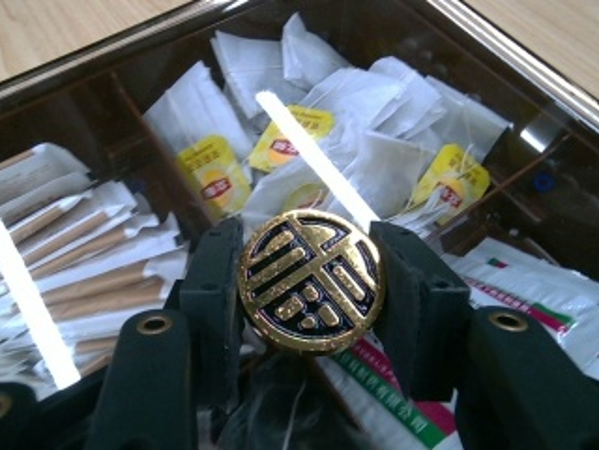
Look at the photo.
1. Report the depth value at the surface at [313, 199]. (Unit: centimetres)
14.6
2. Need depth of the surface at [412, 282] from the camera. (Unit: centimetres)
7.6
3. Verify: the surface at [251, 44] has smaller depth from the camera than the surface at [64, 353]. Yes or no?
no
4. Estimate how far from the lens the surface at [289, 370] is. (Unit: centimetres)
11.7
5. The surface at [573, 254] is how far from the camera? (Unit: centimetres)
17.4
6. What's the spatial distance between the surface at [251, 44] and the surface at [53, 124]? (Unit: centimetres)
9.1
7. Find the distance between the surface at [53, 124] and the camera. (Unit: centimetres)
15.6
8. Estimate, in the real 3D scene, the distance from the surface at [64, 353] to the surface at [289, 370]. (Unit: centimetres)
6.4
